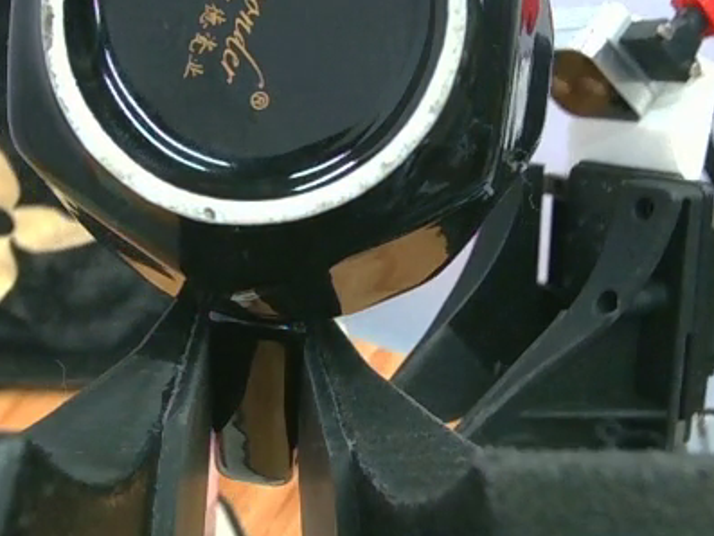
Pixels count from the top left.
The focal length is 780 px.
Question: How far does the spot at pixel column 563, row 301 lie from the point of view of this shot? In cm, please. Round it.
Answer: ~32 cm

Question: Give me the range from the camera to the spot at pixel column 123, row 195. In cm, please. Round it.
Answer: ~8 cm

Question: How far does the camera sit from the spot at pixel column 454, row 238? In cm, please. Round it.
Answer: ~9 cm

Question: Going by depth from the camera, is the spot at pixel column 450, row 349 the nearer one relative to the spot at pixel column 132, row 213? (Y/N)
Answer: N

Question: How far does the camera sit from the spot at pixel column 360, row 322? In cm, please. Round it.
Answer: ~89 cm

Question: Please tell me the depth of the spot at pixel column 263, row 49 as seen from the camera. In cm, please. Round it.
Answer: ~8 cm

